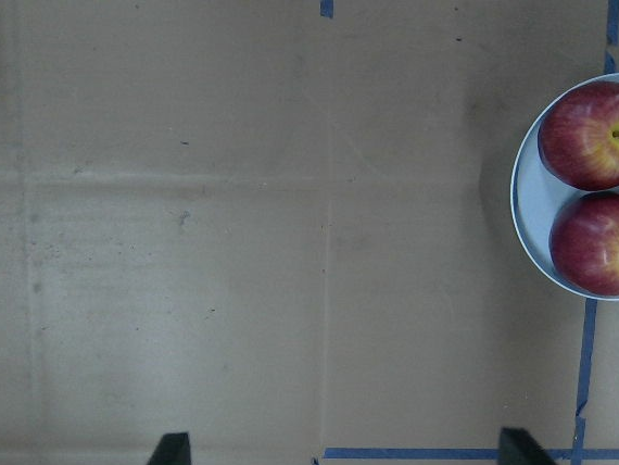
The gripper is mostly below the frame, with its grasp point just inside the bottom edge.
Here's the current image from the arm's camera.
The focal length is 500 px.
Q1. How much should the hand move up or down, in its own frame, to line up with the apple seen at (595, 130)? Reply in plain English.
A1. Move 12.9 centimetres up.

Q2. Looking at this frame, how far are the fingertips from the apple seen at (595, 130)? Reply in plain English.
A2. approx 30.9 centimetres

